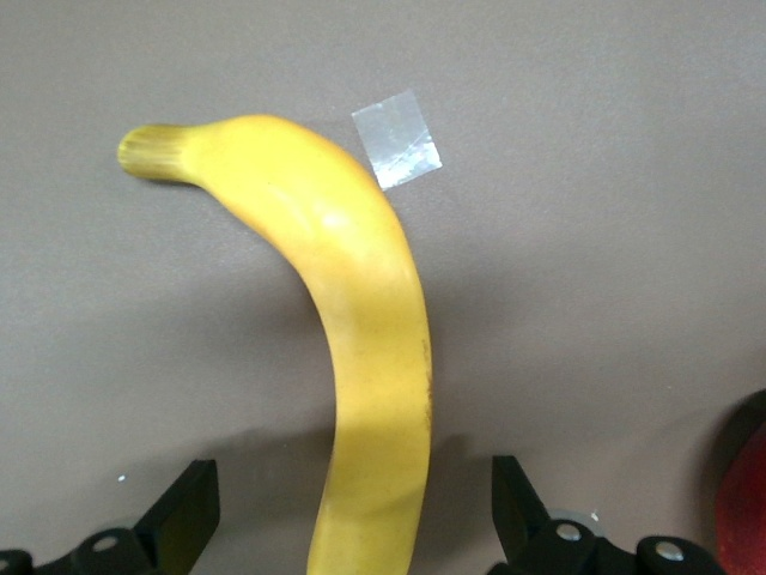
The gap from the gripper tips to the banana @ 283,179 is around 10.2 centimeters.
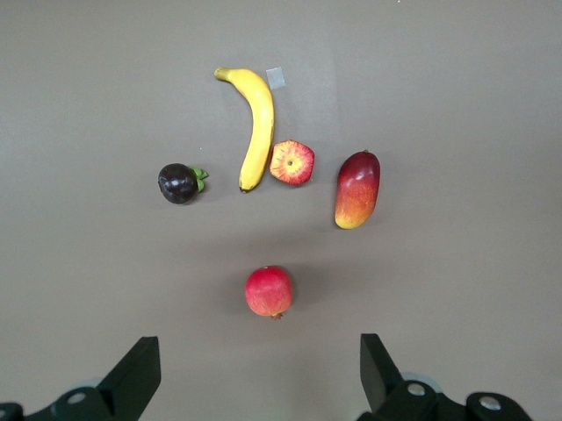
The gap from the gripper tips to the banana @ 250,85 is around 42.1 centimeters.
